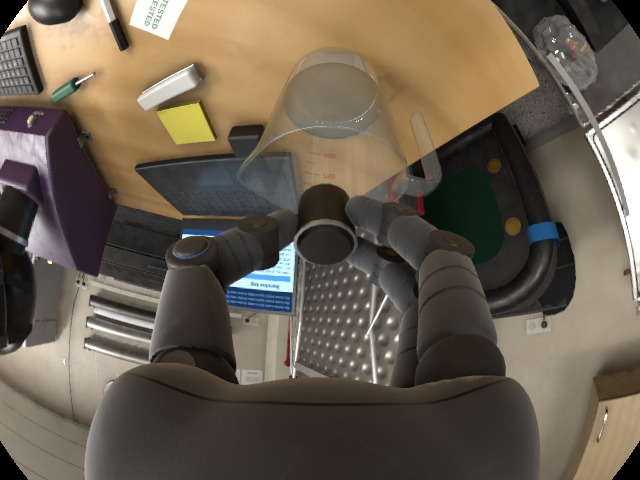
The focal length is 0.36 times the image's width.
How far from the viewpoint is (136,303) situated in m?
1.440

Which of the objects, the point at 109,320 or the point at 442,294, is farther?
the point at 109,320

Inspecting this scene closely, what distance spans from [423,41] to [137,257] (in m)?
1.582

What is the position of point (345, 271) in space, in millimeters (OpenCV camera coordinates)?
(120, 148, 1059)

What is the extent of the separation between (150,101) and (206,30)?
0.389 ft

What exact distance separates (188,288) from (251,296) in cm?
48.1

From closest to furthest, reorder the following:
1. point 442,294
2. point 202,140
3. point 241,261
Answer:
point 442,294
point 241,261
point 202,140

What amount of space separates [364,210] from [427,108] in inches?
8.22

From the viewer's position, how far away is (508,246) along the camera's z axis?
739 millimetres

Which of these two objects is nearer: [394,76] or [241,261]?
[241,261]

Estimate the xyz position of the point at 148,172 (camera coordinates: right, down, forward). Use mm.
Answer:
(-343, -135, 351)

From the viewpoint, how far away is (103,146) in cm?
27.6

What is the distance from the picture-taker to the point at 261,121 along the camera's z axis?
0.276 m

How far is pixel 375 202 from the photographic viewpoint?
0.432 feet

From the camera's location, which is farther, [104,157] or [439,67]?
[104,157]

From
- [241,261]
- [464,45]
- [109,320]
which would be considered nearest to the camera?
[241,261]

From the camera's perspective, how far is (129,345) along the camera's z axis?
129.7 cm

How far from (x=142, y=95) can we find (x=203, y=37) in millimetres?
113

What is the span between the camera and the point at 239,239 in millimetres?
107

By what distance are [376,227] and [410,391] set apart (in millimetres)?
102

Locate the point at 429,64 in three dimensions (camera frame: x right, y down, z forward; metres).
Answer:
(0.117, -0.188, 0.172)

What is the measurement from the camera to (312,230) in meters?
0.131

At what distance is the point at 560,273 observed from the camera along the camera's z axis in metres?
0.588
